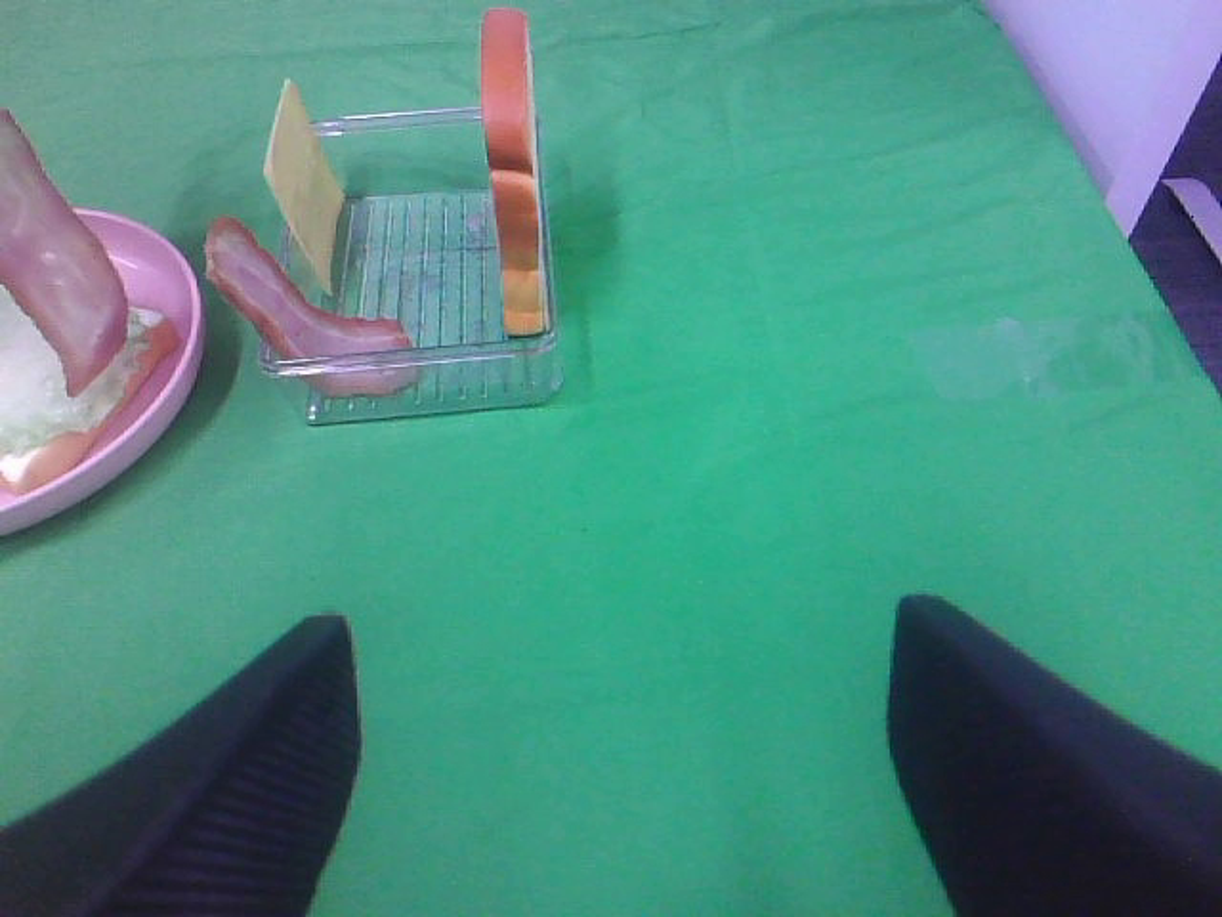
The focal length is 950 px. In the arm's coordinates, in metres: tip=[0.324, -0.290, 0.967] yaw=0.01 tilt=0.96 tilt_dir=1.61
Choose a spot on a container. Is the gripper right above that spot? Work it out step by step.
Container: pixel (417, 258)
Spot straight below the gripper: below the picture
Error right in the picture ≈ -0.111 m
Error up in the picture ≈ 0.332 m
Picture right, in the arm's axes = (cos(yaw), sin(yaw)) = (cos(0.01), sin(0.01)) = (1.000, 0.010)
Picture up, in the arm's axes = (-sin(yaw), cos(yaw)) = (-0.010, 1.000)
Move = error right · picture right + error up · picture up = -0.111 · (1.000, 0.010) + 0.332 · (-0.010, 1.000) = (-0.114, 0.331) m
Target = tip + move = (0.324, -0.290) + (-0.114, 0.331) = (0.210, 0.041) m
Distance to move = √((-0.114)² + 0.331²) = 0.350 m
Lined up (within 0.02 m)? 0.350 ≥ 0.02, so no
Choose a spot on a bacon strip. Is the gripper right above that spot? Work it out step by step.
Bacon strip: pixel (58, 272)
Spot straight below the gripper: below the picture
Error right in the picture ≈ -0.222 m
Error up in the picture ≈ 0.225 m
Picture right, in the arm's axes = (cos(yaw), sin(yaw)) = (cos(0.01), sin(0.01)) = (1.000, 0.010)
Picture up, in the arm's axes = (-sin(yaw), cos(yaw)) = (-0.010, 1.000)
Move = error right · picture right + error up · picture up = -0.222 · (1.000, 0.010) + 0.225 · (-0.010, 1.000) = (-0.224, 0.223) m
Target = tip + move = (0.324, -0.290) + (-0.224, 0.223) = (0.100, -0.067) m
Distance to move = √((-0.224)² + 0.223²) = 0.316 m
Lined up (within 0.02 m)? 0.316 ≥ 0.02, so no
